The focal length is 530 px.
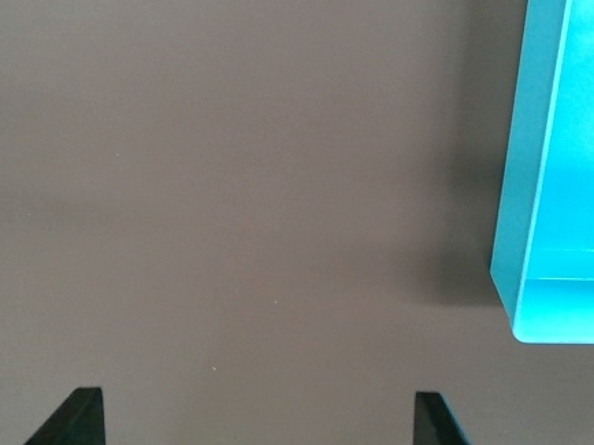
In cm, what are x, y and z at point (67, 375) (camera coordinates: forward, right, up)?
(60.7, -26.2, -17.5)

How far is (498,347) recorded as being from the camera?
0.57 meters

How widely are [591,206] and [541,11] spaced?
0.20 metres

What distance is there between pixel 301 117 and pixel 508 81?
0.19 metres

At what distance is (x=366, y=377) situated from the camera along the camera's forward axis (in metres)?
0.59

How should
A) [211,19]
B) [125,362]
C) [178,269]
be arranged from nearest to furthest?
[211,19]
[178,269]
[125,362]

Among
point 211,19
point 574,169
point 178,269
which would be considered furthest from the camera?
point 178,269

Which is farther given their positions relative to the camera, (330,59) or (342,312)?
(342,312)

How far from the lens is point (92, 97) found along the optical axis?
0.49 metres

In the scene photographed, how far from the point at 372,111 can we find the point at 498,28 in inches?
5.09

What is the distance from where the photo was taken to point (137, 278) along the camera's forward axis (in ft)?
1.83

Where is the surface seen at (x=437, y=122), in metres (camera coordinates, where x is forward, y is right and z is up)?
(0.486, 0.129, 0.092)

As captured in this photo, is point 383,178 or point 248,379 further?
point 248,379

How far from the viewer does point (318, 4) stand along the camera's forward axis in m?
0.45

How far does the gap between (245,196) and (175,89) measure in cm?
12.0

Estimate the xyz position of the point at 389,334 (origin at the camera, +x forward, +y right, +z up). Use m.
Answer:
(0.569, 0.099, -0.120)

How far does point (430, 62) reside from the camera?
467 mm

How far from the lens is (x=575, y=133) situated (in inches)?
19.01

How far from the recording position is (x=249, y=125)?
0.49 metres

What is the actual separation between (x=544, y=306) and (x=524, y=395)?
0.15 meters

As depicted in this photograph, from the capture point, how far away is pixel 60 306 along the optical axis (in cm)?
57.4

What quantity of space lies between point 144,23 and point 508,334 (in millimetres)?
476

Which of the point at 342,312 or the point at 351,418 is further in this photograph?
the point at 351,418
